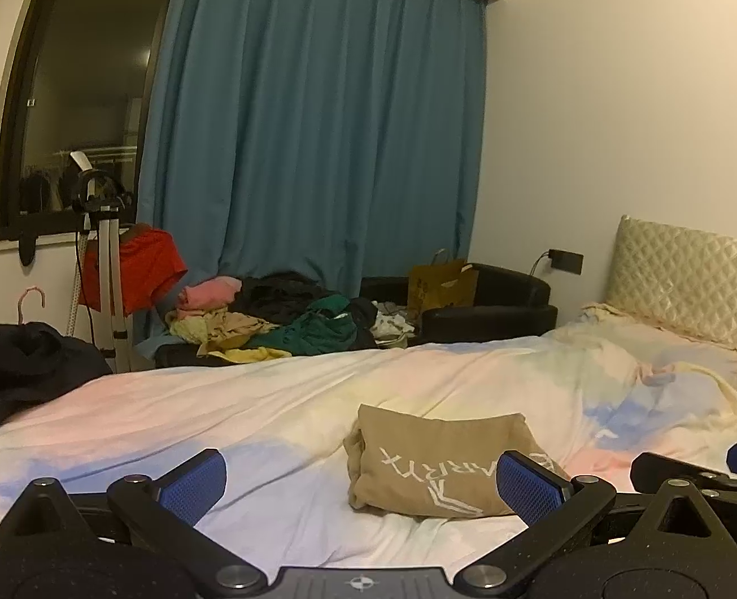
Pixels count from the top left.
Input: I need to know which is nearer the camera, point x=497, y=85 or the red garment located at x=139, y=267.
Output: red garment located at x=139, y=267
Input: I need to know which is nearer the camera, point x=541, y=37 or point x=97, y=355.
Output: point x=97, y=355
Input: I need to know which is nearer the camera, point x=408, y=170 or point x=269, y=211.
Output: point x=269, y=211
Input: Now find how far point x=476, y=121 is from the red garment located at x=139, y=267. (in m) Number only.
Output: 1.78
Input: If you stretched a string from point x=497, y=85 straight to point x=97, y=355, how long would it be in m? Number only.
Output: 2.15
